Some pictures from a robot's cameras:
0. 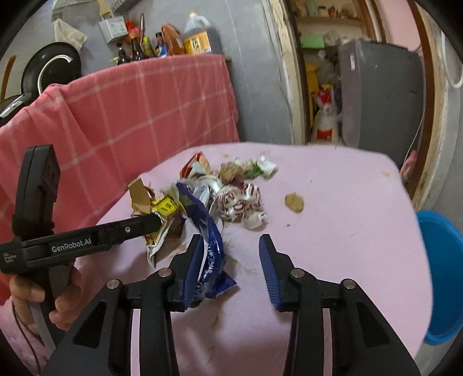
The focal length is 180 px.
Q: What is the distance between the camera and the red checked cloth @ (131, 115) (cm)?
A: I'd estimate 28.8 cm.
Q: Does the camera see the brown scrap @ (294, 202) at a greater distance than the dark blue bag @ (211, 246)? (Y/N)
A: Y.
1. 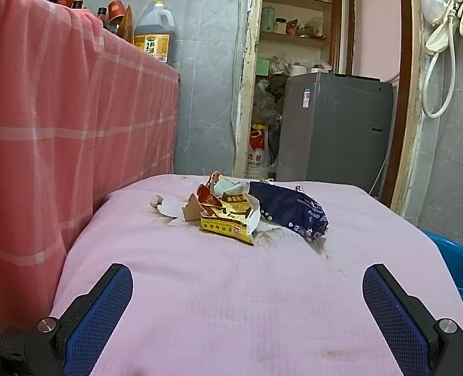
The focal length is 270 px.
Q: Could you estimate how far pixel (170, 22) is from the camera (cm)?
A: 75.1 cm or so.
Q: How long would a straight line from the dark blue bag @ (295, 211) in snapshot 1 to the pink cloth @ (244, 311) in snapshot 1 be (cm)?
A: Roughly 14.2 cm in a straight line.
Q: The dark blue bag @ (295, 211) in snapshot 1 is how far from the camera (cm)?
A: Estimated at 30.0 cm.
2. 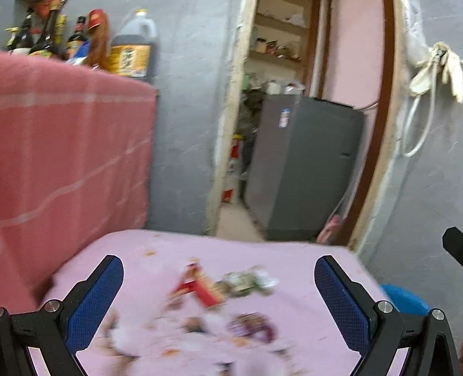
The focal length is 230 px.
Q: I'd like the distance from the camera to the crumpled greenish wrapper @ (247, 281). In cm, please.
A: The crumpled greenish wrapper @ (247, 281) sits about 26.1 cm away.
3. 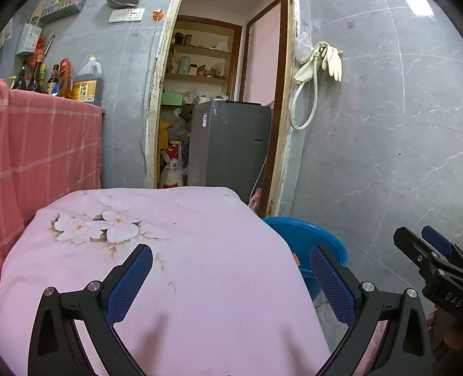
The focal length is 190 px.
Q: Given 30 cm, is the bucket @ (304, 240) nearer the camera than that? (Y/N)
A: N.
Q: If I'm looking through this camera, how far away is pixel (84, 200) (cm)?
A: Approximately 29.8 cm.
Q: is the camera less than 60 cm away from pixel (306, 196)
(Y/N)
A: N.
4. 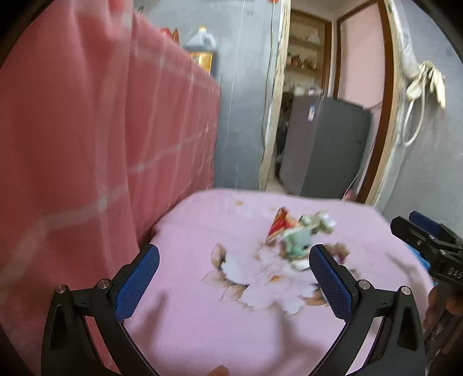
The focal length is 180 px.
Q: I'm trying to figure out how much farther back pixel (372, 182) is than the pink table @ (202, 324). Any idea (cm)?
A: Something like 69.7 cm.
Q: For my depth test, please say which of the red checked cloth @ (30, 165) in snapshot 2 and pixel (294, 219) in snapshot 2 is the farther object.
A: Pixel (294, 219) in snapshot 2 is further away.
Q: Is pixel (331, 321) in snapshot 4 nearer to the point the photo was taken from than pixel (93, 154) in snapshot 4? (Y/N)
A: N.
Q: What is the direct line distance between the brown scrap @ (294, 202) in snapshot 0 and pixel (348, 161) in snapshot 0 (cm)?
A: Best guess: 12.5 cm.
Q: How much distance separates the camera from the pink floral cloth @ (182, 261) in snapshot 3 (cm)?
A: Around 19.7 cm.
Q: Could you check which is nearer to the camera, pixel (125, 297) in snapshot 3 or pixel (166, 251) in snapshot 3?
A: Pixel (125, 297) in snapshot 3 is nearer.
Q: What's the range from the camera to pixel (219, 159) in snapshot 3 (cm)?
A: Pixel (219, 159) in snapshot 3 sits about 129.7 cm away.
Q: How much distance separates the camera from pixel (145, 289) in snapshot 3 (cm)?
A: Depth: 15.0 cm.
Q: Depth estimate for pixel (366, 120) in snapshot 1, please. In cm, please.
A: Roughly 128.4 cm from the viewpoint.
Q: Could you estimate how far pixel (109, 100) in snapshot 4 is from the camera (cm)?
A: It's 6.7 cm away.
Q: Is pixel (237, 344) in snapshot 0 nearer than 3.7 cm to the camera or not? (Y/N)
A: N.
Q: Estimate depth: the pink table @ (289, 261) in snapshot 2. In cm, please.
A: I'd estimate 33.2 cm.
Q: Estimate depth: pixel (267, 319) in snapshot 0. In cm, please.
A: Around 9.4 cm.
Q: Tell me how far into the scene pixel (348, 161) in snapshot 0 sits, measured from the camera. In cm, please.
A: Roughly 21.6 cm.
